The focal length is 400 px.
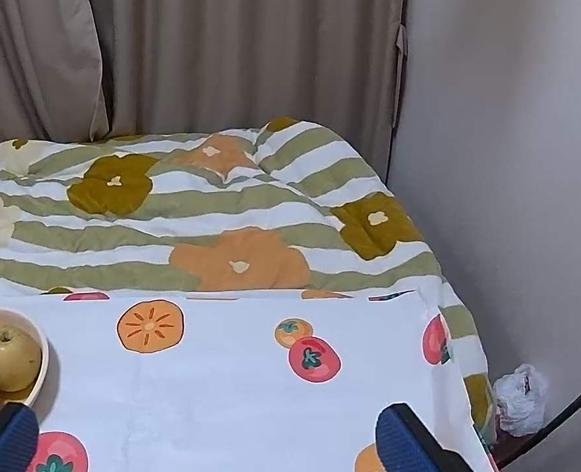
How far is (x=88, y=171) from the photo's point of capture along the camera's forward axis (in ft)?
3.501

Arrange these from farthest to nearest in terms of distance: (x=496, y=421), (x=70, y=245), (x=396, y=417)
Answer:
(x=70, y=245) > (x=496, y=421) > (x=396, y=417)

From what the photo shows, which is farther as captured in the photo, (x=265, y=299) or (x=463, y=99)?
(x=463, y=99)

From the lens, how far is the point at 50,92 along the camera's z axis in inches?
43.75

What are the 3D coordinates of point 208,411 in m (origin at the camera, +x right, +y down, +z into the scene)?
(-0.078, 0.174, 0.368)

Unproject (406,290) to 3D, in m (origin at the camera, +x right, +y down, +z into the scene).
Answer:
(0.228, 0.098, 0.757)

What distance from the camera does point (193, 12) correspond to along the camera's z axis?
117.6 centimetres

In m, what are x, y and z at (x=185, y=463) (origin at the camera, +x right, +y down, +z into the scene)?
(-0.089, 0.208, 0.317)

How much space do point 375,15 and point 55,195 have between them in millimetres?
1207

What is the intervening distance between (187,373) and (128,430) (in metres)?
0.091

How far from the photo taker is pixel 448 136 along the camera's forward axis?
1149 mm

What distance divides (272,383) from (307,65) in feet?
4.031

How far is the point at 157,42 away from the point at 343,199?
804 mm

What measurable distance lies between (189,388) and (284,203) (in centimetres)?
62.8

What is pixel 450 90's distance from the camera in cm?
109.9

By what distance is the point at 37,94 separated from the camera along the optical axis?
3.692 feet

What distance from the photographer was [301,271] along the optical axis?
81.8 centimetres

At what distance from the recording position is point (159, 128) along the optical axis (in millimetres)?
1370

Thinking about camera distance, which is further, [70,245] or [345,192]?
[345,192]

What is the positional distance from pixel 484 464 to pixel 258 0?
1360 mm

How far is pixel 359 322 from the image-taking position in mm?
496

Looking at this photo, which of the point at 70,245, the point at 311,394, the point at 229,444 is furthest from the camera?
the point at 70,245

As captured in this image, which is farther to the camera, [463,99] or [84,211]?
[463,99]
